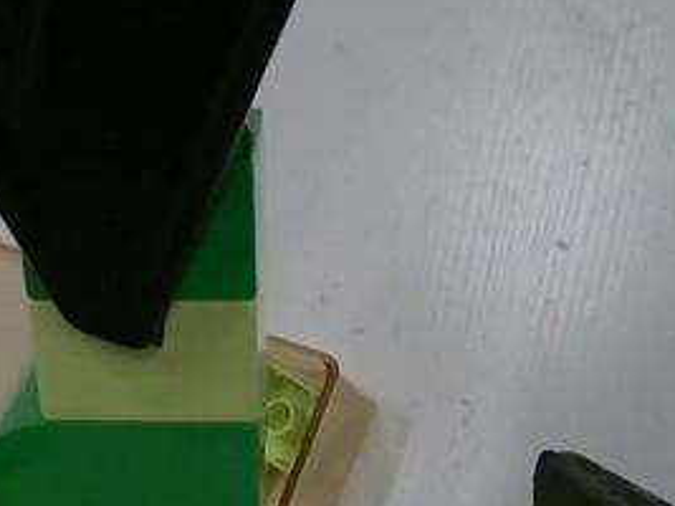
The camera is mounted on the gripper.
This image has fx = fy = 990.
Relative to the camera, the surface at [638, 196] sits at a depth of 37.3 centimetres.
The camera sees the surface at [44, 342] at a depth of 13.5 centimetres.
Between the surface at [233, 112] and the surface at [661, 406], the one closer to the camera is the surface at [233, 112].
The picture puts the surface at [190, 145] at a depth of 11.3 centimetres.
